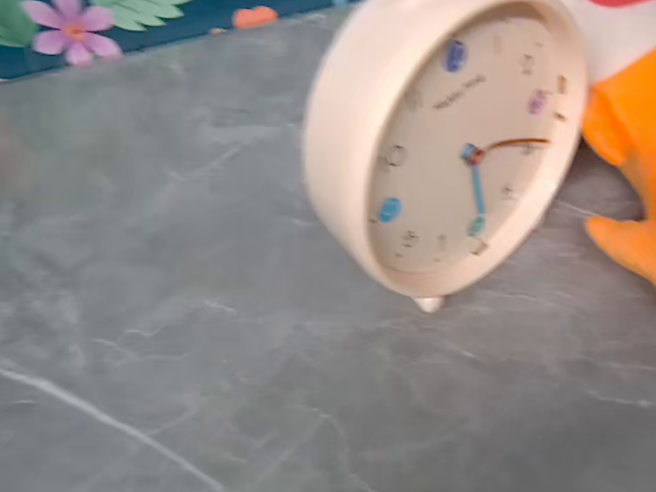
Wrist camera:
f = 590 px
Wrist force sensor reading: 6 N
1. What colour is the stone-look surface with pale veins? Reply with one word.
Grey
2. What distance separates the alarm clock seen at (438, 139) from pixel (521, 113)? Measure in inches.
1.8 inches.
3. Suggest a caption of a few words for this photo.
Tilted clock on a marbled surface
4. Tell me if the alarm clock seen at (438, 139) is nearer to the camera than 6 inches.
No.
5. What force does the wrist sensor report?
The wrist sensor reports a force of 6 N.
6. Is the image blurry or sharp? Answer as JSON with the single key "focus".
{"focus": "blurry"}
